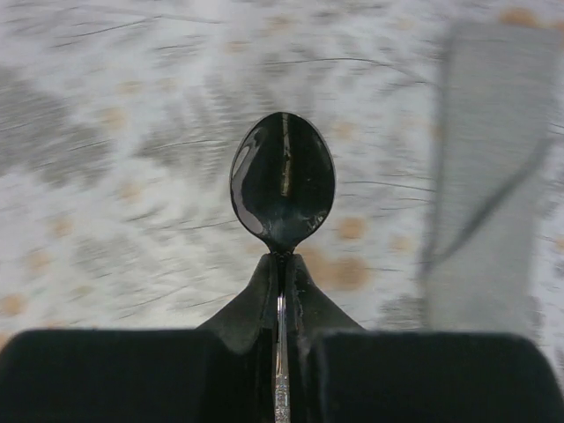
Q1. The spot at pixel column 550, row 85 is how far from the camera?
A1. 314 millimeters from the camera.

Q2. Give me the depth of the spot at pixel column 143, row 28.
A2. Estimated at 294 millimeters.

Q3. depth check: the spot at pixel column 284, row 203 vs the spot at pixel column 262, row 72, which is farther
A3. The spot at pixel column 262, row 72 is further.

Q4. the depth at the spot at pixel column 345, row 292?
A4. I'd say 323 millimeters.

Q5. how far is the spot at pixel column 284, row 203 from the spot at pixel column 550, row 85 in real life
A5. Estimated: 311 millimeters.

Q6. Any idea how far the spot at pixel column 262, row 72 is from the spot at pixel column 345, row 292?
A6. Close to 192 millimeters.

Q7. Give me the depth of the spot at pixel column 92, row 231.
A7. Roughly 307 millimeters.

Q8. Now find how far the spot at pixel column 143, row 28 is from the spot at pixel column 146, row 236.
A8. They're about 162 millimeters apart.

